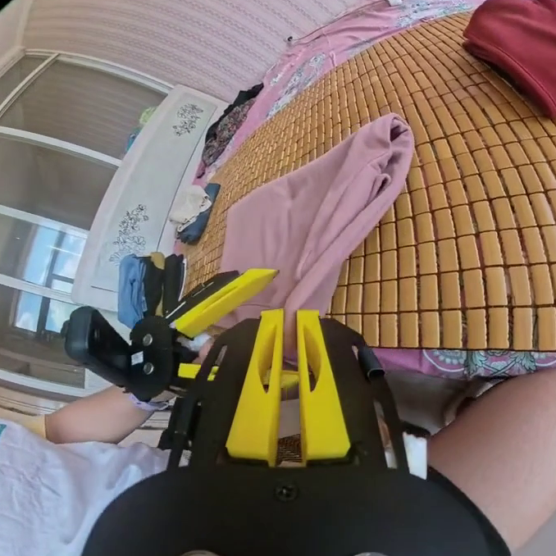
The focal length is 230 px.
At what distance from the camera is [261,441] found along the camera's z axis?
0.06m

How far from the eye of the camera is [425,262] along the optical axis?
221mm

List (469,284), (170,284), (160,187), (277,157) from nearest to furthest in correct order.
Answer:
(469,284), (277,157), (170,284), (160,187)

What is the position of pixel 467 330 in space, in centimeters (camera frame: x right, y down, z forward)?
(17.9, 4.3, 16.8)

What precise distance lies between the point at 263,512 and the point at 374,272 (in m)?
0.27

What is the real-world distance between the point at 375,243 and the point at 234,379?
0.26 meters

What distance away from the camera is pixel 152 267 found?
2.638 ft

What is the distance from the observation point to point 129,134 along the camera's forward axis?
132.9 centimetres

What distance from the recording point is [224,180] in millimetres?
953

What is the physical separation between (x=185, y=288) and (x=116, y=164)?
3.807ft

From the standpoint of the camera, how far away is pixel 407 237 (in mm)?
247

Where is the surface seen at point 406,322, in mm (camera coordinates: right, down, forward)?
(138, 45, 220)

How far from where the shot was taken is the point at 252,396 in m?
0.07

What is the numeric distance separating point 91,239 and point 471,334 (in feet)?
5.25

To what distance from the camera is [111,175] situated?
128.3cm

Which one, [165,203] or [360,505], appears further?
[165,203]

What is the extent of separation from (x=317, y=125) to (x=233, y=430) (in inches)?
24.69

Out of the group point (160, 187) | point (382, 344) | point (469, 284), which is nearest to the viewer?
point (469, 284)

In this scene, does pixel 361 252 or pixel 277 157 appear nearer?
pixel 361 252

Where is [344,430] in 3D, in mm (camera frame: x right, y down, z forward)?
(19, 44, 56)

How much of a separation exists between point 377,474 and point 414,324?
0.691 feet

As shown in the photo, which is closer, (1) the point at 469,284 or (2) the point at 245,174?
(1) the point at 469,284

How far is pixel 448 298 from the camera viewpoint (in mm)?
190
